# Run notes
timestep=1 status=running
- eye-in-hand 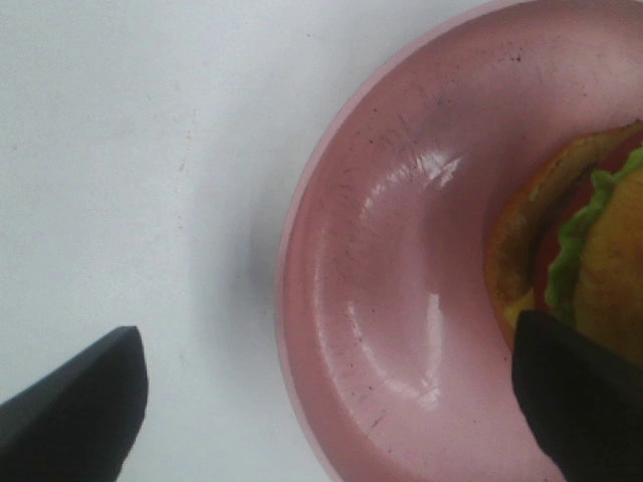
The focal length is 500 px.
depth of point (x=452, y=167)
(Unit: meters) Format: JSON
{"answer_m": 0.190}
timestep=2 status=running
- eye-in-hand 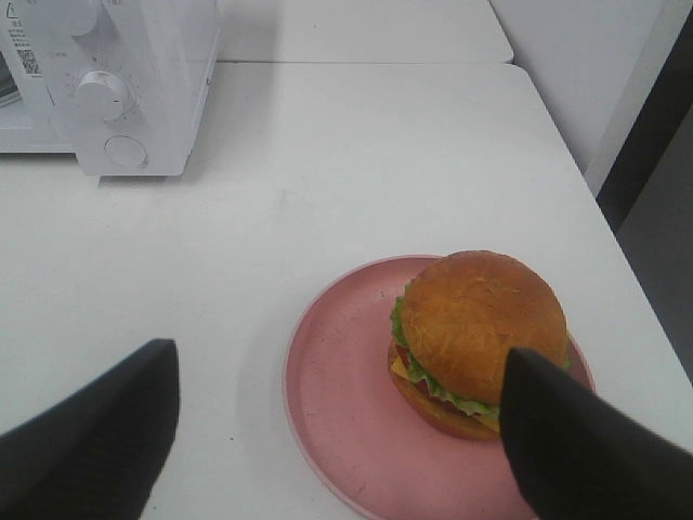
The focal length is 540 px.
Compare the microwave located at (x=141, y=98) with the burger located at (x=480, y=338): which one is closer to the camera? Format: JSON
{"answer": "burger"}
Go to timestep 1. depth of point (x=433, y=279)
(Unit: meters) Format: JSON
{"answer_m": 0.194}
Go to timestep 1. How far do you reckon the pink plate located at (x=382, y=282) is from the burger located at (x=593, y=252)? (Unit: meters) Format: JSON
{"answer_m": 0.079}
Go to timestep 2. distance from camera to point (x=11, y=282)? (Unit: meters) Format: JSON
{"answer_m": 0.450}
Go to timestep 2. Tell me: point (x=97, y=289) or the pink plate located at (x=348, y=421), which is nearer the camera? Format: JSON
{"answer": "pink plate located at (x=348, y=421)"}
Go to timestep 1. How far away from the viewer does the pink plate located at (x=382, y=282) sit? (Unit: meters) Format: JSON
{"answer_m": 0.192}
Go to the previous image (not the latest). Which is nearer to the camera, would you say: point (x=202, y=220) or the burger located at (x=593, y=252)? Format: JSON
{"answer": "burger located at (x=593, y=252)"}
